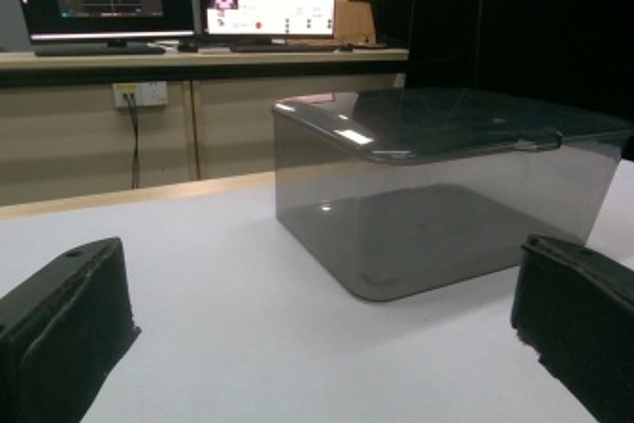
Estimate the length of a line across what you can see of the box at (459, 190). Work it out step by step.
Physical span ≈ 25.5 cm
Edges: (275, 197), (607, 185)
Span in the image = √((607 − 275)² + (197 − 185)²) = 332 px
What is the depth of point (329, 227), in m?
0.285
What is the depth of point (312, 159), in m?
0.290
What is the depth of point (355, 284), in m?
0.268
